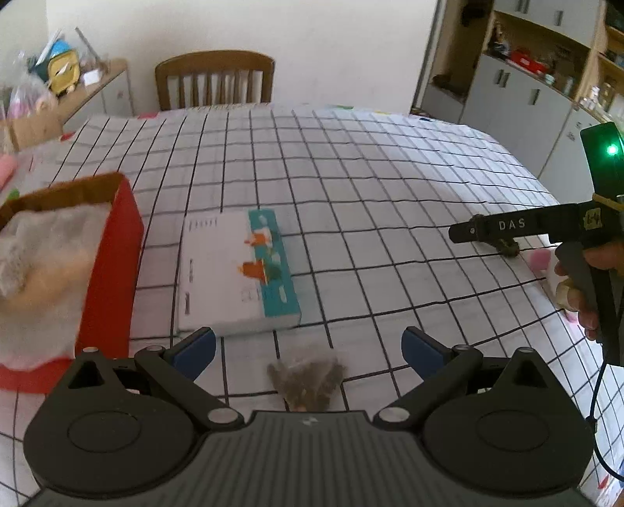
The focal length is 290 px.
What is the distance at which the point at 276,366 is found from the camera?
185 mm

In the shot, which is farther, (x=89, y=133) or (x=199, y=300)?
(x=89, y=133)

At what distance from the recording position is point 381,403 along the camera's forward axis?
0.18 meters

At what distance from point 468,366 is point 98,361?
12.0 centimetres

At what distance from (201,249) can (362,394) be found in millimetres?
161

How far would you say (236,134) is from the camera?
1.309 feet

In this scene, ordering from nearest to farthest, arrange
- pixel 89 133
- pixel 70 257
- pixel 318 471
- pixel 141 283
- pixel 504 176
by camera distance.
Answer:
pixel 318 471
pixel 70 257
pixel 141 283
pixel 89 133
pixel 504 176

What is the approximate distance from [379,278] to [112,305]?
212 mm

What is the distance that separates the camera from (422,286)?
24.8 cm

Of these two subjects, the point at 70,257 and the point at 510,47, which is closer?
the point at 70,257

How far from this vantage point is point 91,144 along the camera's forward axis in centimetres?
35.0

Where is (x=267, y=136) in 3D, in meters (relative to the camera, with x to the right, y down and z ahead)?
(-0.062, -0.182, 0.401)

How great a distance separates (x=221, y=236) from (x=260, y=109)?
0.35 m

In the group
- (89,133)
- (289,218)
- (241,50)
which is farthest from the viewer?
(241,50)

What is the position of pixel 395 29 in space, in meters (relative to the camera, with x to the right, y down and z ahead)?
(0.369, -0.994, 0.927)

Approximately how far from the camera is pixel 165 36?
2.428 feet

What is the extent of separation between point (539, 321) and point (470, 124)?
8.515 ft

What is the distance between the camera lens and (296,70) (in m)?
1.01

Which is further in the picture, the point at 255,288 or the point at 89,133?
the point at 89,133

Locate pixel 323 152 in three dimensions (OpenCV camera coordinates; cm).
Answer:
(2.0, -14.9, 38.6)

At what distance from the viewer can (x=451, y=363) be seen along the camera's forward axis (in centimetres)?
8.4

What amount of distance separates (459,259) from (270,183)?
22.3 cm

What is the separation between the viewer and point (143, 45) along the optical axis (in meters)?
0.73
